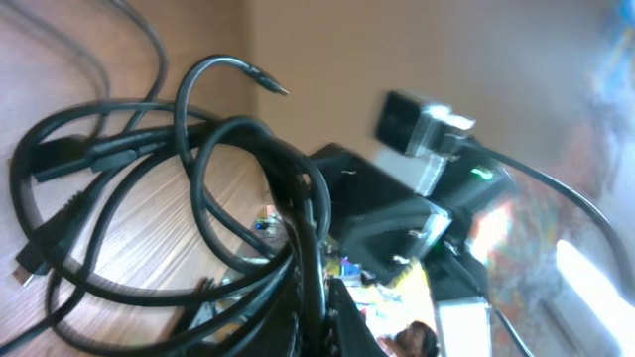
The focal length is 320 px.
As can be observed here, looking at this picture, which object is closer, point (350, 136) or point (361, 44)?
point (361, 44)

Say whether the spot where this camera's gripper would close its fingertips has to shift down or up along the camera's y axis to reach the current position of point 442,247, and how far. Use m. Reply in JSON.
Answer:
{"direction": "down", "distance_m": 0.032}

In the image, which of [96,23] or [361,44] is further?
[361,44]

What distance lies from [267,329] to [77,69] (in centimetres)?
36.1

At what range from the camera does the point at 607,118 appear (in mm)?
1990

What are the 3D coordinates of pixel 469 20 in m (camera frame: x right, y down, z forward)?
(0.330, -0.347, 0.695)

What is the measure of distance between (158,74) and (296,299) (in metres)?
0.447

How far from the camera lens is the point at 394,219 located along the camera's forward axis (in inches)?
7.62

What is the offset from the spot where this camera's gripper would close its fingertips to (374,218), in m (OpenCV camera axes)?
(0.034, -0.011, 0.093)

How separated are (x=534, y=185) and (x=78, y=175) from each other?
2.645m

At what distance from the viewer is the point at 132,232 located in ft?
1.308

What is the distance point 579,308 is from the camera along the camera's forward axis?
8.227 feet

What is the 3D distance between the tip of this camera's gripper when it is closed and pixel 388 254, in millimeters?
125

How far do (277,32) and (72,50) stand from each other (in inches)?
20.66

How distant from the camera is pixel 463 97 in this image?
0.769 m

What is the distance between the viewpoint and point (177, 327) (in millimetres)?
506

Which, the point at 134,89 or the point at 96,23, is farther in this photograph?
the point at 134,89

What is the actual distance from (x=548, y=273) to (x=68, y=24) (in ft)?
10.491

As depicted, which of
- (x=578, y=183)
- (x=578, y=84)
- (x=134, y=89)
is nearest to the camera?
(x=134, y=89)

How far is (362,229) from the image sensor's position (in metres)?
0.186

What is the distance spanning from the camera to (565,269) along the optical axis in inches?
97.88

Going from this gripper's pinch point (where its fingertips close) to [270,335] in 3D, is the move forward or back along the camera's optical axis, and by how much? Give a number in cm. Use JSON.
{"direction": "back", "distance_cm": 3.5}

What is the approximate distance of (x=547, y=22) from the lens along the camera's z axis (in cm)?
67.9

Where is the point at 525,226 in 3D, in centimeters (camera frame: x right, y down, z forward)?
(157.3, 35.9, 242.5)

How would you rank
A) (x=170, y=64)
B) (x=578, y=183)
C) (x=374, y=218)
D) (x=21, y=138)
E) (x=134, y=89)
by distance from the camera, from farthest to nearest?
(x=578, y=183) > (x=170, y=64) > (x=134, y=89) > (x=21, y=138) > (x=374, y=218)

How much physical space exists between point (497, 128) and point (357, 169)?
699 mm

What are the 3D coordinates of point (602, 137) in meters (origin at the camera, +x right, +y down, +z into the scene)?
(1.823, -0.270, 2.040)
